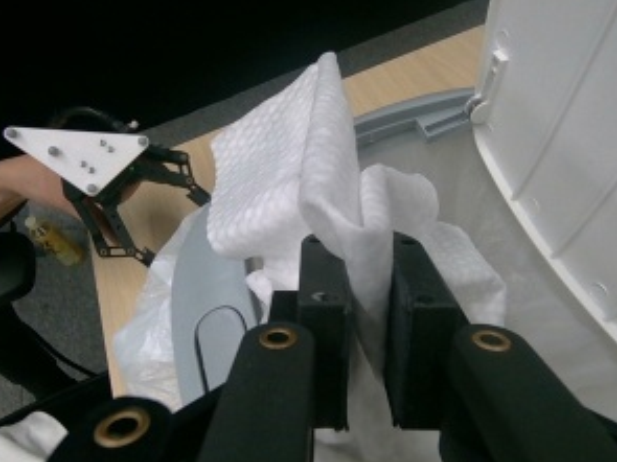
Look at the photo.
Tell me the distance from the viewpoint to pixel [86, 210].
approximately 38.8 cm
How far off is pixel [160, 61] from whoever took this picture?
approximately 124.3 cm
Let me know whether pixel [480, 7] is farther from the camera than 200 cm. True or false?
false
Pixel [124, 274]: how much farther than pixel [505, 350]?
approximately 42.5 cm
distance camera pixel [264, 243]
approximately 12.6 cm
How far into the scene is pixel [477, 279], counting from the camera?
approximately 12.1 cm
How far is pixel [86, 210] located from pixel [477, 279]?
approximately 35.6 cm
